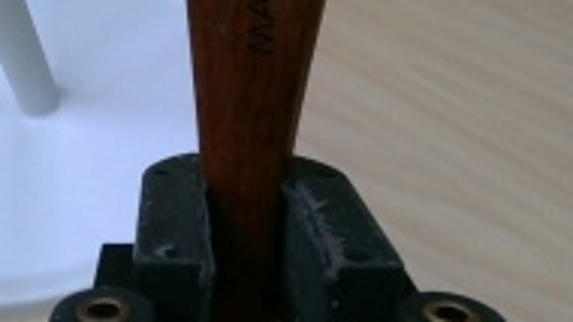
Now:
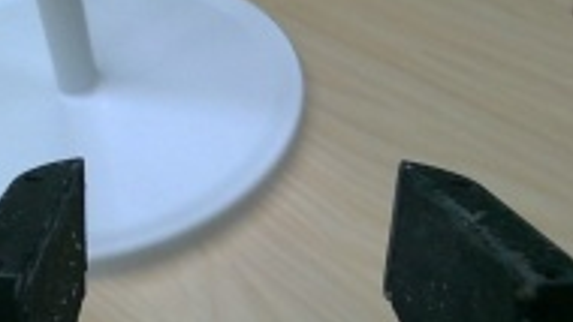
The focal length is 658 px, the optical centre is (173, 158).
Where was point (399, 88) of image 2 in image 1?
[378, 108]
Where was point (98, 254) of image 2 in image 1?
[34, 297]
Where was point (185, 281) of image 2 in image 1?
out of view
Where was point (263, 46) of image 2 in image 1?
hidden
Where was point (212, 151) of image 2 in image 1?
hidden
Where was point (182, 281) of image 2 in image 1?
out of view
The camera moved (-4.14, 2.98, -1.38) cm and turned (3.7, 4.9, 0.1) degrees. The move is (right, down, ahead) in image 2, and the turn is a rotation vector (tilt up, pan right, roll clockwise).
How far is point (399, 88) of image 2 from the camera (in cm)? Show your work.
In image 1: (378, 108)
Lens distortion: small
Corrected for the turn = (378, 108) rotated by (-3.7, -4.9, -0.1) degrees = (317, 151)
Shift in x = 317 - 399 = -82 px
Pixels from centre = 317 - 173 = 144 px
Depth = (focal length * move right - pixels from centre * move ahead) / shift = (658 * (-4.14) - 144 * (-1.38)) / (-82) = (-2724.12 - (-198.72)) / (-82) = -2525.4 / (-82) = 30.8 cm
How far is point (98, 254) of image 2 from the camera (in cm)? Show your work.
In image 1: (34, 297)
Lens distortion: small
Corrected for the turn = (34, 297) rotated by (-3.7, -4.9, -0.1) degrees = (-29, 346)
Shift in x = -29 - 98 = -127 px
Pixels from centre = -29 - 173 = -202 px
Depth = (focal length * move right - pixels from centre * move ahead) / shift = (658 * (-4.14) - (-202) * (-1.38)) / (-127) = (-2724.12 - 278.76) / (-127) = -3002.88 / (-127) = 23.6 cm
